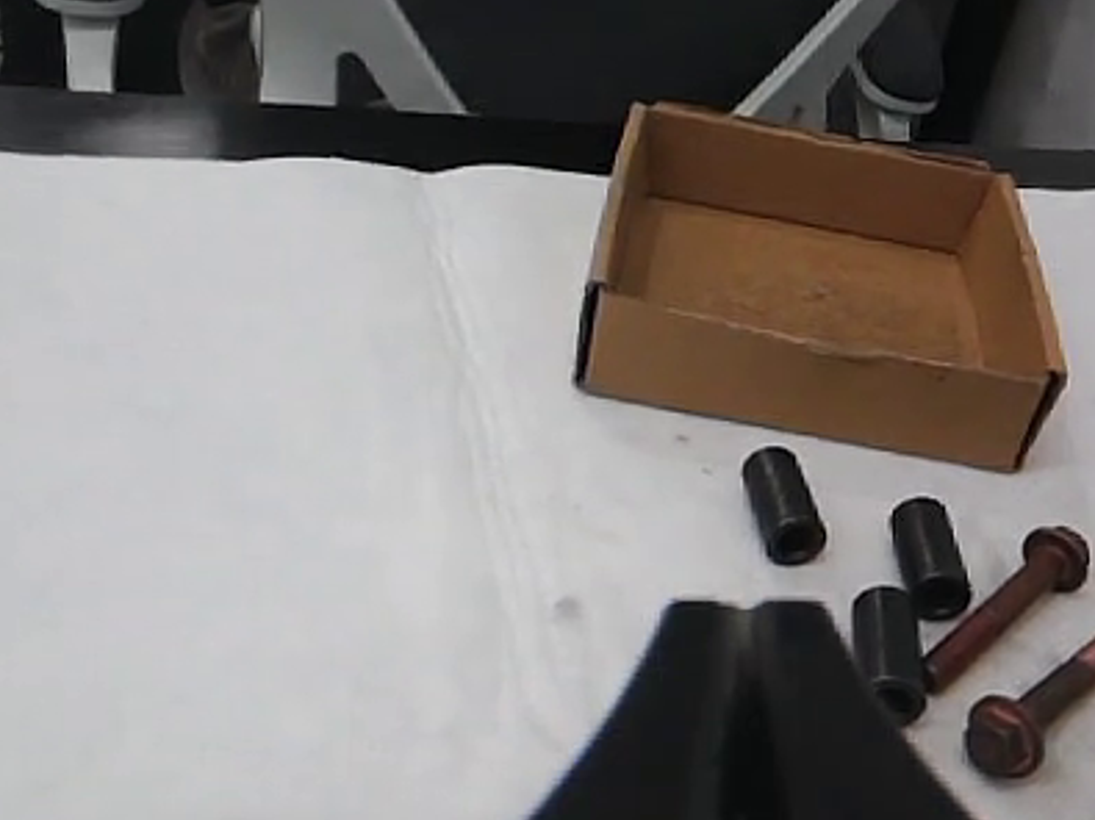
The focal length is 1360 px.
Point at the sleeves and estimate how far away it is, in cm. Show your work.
Pixel: (791, 502)
Edge pixels: (759, 449), (804, 562)
Size in the image = √((804 − 759)² + (562 − 449)²) = 122 px
Physical size ≈ 3.7 cm
Distance from the camera = focal length × physical size ÷ size in the image = 1360 × 3.7 ÷ 122 = 41.2 cm
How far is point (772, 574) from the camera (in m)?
0.383
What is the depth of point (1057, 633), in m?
0.387
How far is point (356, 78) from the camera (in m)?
0.831
